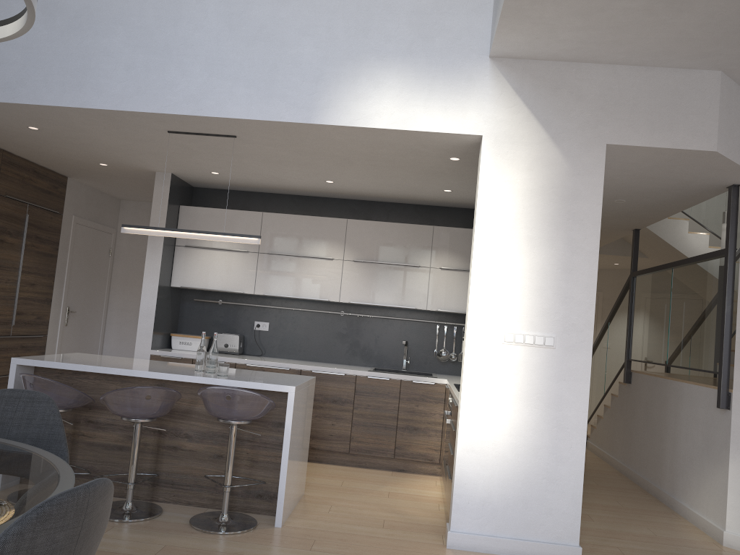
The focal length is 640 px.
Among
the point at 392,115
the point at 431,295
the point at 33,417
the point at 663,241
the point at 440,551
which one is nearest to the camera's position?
the point at 33,417

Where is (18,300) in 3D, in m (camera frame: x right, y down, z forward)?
(-3.31, 0.22, 6.03)

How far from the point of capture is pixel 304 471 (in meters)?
4.59

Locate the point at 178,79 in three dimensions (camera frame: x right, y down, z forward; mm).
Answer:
(-1242, -1284, 4148)

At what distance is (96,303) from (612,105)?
604cm

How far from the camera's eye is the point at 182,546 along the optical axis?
342cm

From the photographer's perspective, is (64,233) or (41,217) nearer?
(41,217)

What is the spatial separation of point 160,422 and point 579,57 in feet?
11.5

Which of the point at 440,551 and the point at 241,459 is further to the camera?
the point at 241,459

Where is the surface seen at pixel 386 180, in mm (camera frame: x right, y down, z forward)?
(144, -827, 5452)

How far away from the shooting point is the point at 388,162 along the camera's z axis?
4.84m

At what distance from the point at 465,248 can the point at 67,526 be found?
16.5 ft

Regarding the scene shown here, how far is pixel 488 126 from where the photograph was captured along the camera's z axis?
3.97 metres

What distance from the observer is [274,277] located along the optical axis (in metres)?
6.11

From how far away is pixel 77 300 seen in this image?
7.08m

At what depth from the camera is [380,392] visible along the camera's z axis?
18.6ft

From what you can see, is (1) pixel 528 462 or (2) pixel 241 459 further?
(2) pixel 241 459

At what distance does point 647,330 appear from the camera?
6.08 metres

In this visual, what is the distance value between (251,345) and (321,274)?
3.49ft

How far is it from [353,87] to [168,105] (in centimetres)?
120

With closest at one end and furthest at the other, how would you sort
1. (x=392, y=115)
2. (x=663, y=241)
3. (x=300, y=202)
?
(x=392, y=115) → (x=300, y=202) → (x=663, y=241)

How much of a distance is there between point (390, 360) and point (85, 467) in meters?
2.97

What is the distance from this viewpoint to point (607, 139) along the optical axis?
3.91 m
